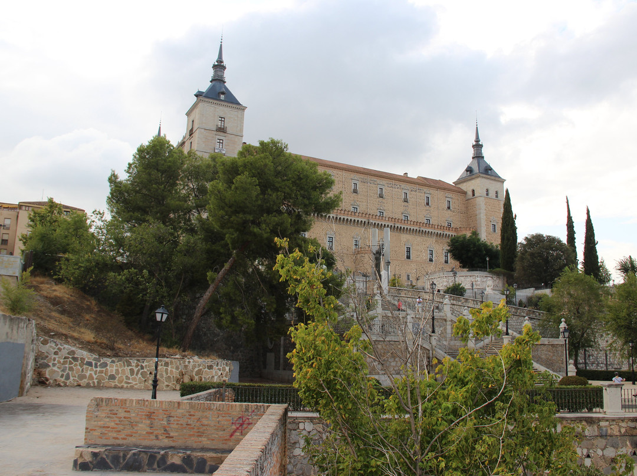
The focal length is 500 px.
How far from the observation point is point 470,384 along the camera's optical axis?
19.5ft

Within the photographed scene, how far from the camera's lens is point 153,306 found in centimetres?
2178

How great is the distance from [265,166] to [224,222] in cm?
288

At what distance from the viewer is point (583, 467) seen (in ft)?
35.0

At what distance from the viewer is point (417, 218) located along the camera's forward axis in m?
62.1

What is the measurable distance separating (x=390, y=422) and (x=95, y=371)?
11428mm

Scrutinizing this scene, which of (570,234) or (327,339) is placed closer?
(327,339)

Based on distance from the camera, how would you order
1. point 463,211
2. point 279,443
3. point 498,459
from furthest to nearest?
point 463,211
point 279,443
point 498,459

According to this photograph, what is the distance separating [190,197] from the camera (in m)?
25.1

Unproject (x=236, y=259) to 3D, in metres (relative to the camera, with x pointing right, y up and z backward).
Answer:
(-3.33, -0.87, -20.11)

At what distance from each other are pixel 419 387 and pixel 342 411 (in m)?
1.00

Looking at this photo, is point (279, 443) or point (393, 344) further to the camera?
point (393, 344)

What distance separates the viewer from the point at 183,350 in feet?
63.2

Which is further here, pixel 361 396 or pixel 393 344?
pixel 393 344

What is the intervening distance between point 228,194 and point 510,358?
49.3 feet

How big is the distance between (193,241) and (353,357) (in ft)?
50.2

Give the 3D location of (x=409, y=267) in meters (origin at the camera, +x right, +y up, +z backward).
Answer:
(10.49, -3.36, -57.28)

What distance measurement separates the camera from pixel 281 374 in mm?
22891

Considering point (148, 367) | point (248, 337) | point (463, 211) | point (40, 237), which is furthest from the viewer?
point (463, 211)

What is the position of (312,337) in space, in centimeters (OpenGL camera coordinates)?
(-7, -124, -616)

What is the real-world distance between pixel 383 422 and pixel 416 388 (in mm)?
973

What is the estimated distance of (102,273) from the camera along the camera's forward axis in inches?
818

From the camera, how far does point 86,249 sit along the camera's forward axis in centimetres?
2083
